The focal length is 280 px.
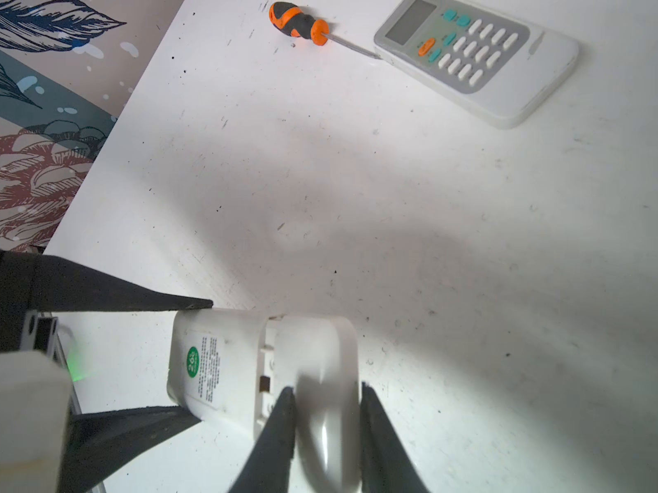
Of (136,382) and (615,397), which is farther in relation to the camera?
(136,382)

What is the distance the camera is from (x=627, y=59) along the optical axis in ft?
0.500

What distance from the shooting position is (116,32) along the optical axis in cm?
46.6

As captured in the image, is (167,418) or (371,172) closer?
(167,418)

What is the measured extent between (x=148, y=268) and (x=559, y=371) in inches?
14.46

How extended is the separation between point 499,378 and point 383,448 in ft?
0.359

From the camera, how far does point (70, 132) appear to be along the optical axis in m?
0.480

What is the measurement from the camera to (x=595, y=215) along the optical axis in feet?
0.469

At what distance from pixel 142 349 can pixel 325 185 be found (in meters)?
0.246

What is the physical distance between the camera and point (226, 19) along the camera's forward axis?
0.375 metres

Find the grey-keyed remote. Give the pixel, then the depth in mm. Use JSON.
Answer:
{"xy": [478, 60], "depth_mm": 176}

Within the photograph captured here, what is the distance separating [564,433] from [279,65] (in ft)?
1.152

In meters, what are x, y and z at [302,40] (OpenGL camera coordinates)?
(-0.027, 0.203, -0.288)

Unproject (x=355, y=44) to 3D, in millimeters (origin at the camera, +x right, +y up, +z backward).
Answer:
(24, 174, -251)

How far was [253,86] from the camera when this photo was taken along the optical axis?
1.011ft

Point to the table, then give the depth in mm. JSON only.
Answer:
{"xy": [490, 256], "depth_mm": 160}

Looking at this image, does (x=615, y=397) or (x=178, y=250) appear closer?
(x=615, y=397)

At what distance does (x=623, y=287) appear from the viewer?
0.132 m

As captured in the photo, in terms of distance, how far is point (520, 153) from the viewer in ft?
0.544
